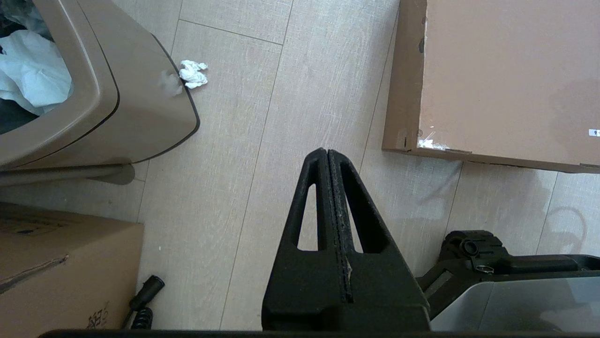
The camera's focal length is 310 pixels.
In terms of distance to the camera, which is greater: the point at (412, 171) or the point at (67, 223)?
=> The point at (412, 171) sits farther back.
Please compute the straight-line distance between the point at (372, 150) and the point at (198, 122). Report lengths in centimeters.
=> It comes to 32.2 centimetres.
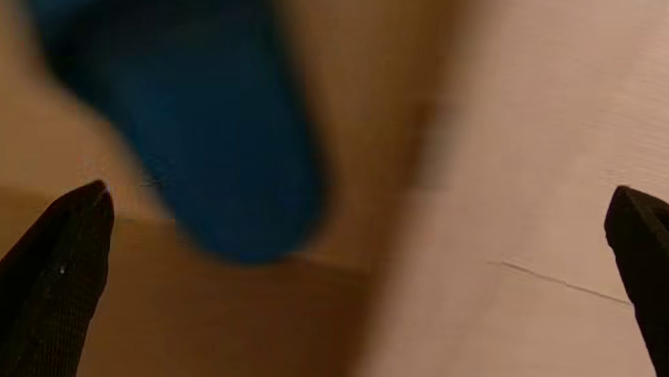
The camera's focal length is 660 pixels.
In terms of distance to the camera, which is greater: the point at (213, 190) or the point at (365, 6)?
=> The point at (213, 190) sits farther back.
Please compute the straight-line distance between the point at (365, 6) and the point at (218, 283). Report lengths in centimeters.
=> It comes to 14.9 centimetres.
